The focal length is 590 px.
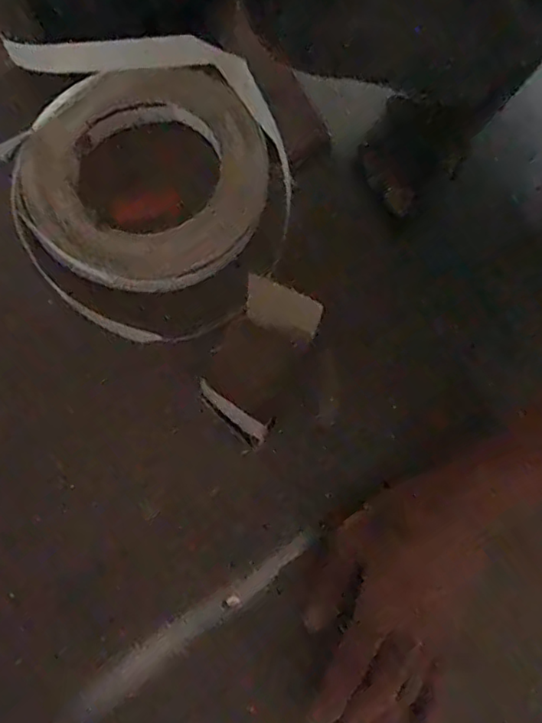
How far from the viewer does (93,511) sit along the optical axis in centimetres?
40.1

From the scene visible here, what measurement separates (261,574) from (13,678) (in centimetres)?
16.5

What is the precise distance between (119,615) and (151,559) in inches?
1.53

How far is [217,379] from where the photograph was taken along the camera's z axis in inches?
16.17

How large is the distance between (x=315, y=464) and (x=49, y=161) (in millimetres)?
293

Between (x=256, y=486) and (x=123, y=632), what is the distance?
12.4 centimetres

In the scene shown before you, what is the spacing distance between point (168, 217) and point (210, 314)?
0.261 ft

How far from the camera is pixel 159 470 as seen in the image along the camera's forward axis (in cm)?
40.4

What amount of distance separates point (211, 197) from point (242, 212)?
0.027m

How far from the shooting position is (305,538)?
37.5 cm

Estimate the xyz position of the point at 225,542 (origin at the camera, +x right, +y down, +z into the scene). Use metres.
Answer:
(-0.030, 0.120, 0.385)

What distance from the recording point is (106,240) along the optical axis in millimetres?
429

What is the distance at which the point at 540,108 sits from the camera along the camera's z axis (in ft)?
1.272

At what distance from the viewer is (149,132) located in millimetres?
447

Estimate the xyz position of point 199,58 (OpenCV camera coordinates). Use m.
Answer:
(-0.049, -0.209, 0.412)

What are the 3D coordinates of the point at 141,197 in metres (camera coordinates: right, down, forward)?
(-0.095, -0.120, 0.437)

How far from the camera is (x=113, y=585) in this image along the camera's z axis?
385 millimetres

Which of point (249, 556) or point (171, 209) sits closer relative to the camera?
point (249, 556)

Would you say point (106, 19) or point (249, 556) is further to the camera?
point (106, 19)

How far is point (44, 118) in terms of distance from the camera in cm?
44.9

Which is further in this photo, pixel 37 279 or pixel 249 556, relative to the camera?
pixel 37 279
